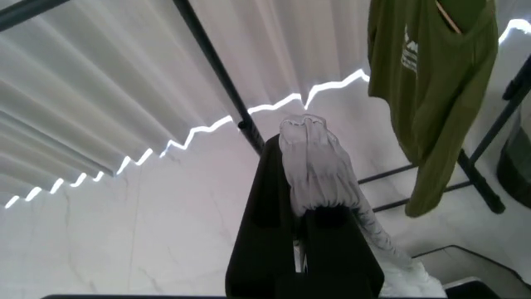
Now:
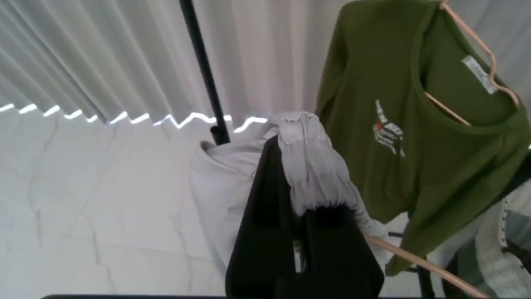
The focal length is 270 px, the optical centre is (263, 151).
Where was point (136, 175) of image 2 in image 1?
[166, 210]
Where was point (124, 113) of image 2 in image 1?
[127, 158]
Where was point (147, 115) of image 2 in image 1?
[150, 150]
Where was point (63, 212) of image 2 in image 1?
[114, 273]
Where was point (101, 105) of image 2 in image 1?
[102, 160]
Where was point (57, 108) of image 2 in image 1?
[61, 181]
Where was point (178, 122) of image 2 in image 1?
[182, 143]
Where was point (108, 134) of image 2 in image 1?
[121, 185]
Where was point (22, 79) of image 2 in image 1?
[16, 167]
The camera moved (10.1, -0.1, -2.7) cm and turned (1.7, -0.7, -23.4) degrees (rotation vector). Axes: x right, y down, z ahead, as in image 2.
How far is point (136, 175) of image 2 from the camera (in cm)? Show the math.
Same point in image 1: (166, 210)
Lens distortion: small
With the camera's turn undone = (166, 210) rotated by (-1.7, 0.7, 23.4) degrees = (152, 175)
Parallax in x = 152 - 136 = 16 px
Pixels from centre = 152 - 263 = -111 px
Depth = (focal length * move right - pixels from centre * move ahead) / parallax = (270 * 10.1 - (-111) * (-2.7)) / 16 = (2727 - 299.7) / 16 = 2427.3 / 16 = 151.7 cm
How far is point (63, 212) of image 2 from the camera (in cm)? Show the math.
Same point in image 1: (114, 273)
Lens distortion: small
With the camera's turn undone = (114, 273) rotated by (-1.7, 0.7, 23.4) degrees = (79, 212)
Parallax in x = 79 - 63 = 16 px
Pixels from centre = 79 - 263 = -184 px
Depth = (focal length * move right - pixels from centre * move ahead) / parallax = (270 * 10.1 - (-184) * (-2.7)) / 16 = (2727 - 496.8) / 16 = 2230.2 / 16 = 139.4 cm
